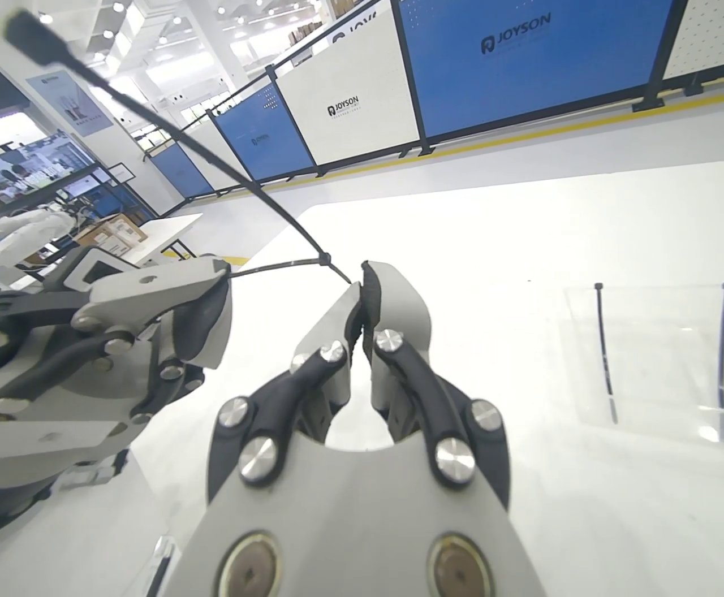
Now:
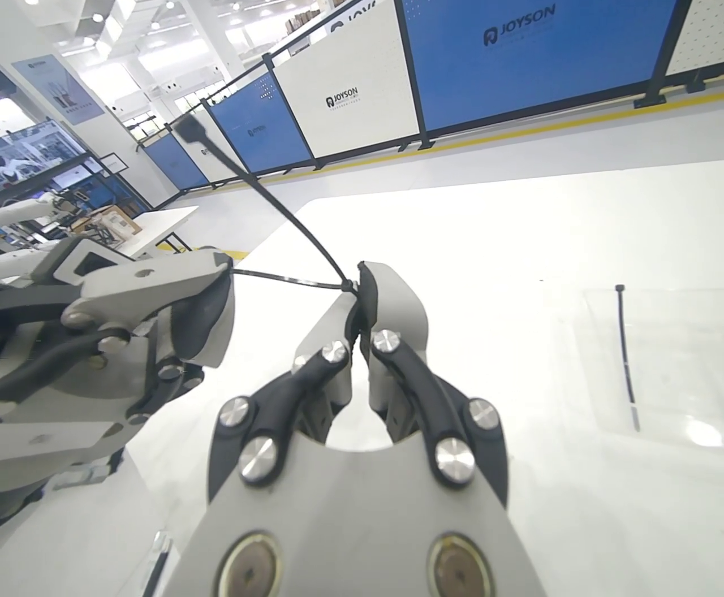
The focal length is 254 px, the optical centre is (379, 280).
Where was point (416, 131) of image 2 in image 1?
[416, 137]
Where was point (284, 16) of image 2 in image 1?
[287, 28]
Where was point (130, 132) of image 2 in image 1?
[137, 143]
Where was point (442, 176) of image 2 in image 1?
[442, 181]
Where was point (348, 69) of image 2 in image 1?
[348, 78]
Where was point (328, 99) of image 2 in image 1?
[329, 108]
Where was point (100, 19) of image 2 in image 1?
[111, 35]
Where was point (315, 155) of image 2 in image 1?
[317, 162]
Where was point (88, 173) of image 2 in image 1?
[96, 182]
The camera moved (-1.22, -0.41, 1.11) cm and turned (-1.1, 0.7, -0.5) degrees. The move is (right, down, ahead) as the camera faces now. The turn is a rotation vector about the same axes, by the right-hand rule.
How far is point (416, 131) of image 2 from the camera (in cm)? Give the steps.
Same point in image 1: (416, 137)
Lens distortion: small
With the camera's turn undone = (416, 137) rotated by (1.1, -0.7, 0.5) degrees = (415, 131)
Shift in x = 415 - 416 = -1 px, too small to triangulate
Estimated depth: about 204.5 cm
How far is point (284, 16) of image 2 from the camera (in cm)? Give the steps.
Same point in image 1: (287, 28)
Lens distortion: small
With the camera's turn undone = (287, 28) rotated by (1.1, -0.7, 0.5) degrees = (284, 16)
Shift in x = 284 - 284 = 0 px, too small to triangulate
Estimated depth: about 365.3 cm
